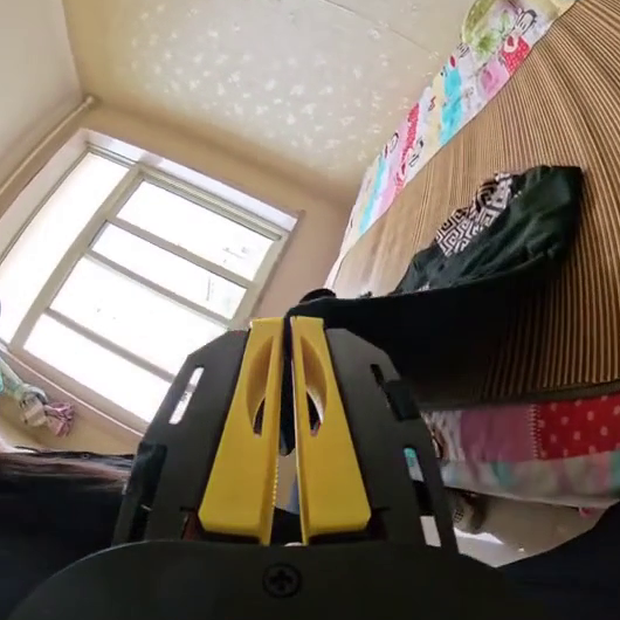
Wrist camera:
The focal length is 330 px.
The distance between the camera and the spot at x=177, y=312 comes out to 2.05 m.
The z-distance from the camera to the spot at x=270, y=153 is 2.19 m.
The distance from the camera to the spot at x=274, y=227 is 2.38 m.
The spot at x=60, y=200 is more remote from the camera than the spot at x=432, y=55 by 0.72 m.
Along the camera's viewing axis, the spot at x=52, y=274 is 1.81 m out.
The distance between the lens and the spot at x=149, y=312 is 2.00 m.
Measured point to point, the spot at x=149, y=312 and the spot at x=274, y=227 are 1.09 m apart.
